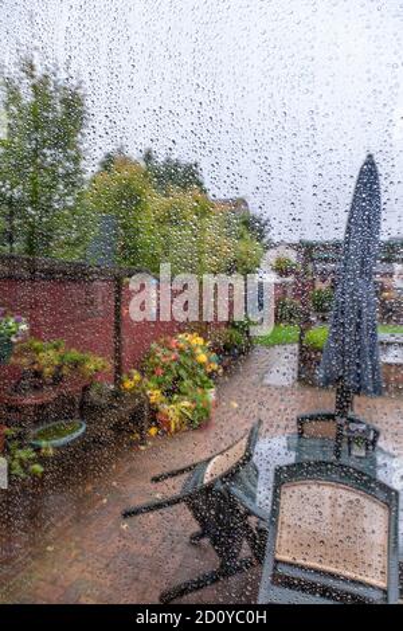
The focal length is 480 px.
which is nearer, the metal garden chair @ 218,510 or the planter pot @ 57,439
The metal garden chair.
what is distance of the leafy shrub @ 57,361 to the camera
~3.50 meters.
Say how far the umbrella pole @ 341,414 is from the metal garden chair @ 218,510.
~0.95 meters.
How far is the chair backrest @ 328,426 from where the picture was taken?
~3.46 meters.
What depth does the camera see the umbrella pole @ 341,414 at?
~2.78 meters.
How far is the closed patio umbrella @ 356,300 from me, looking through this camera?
~2.59 meters.
